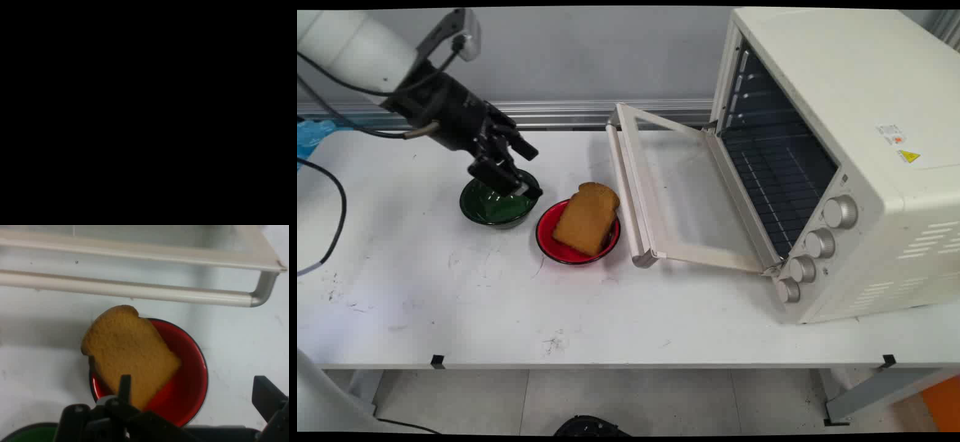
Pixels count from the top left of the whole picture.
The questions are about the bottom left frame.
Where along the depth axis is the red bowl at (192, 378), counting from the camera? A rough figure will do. about 384 millimetres
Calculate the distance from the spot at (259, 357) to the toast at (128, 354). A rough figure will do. about 223 millimetres
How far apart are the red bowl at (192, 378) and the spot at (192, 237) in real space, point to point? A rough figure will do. about 281 millimetres
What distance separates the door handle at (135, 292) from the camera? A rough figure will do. about 343 millimetres
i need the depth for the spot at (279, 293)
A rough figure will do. about 488 millimetres
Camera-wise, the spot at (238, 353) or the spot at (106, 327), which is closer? the spot at (106, 327)
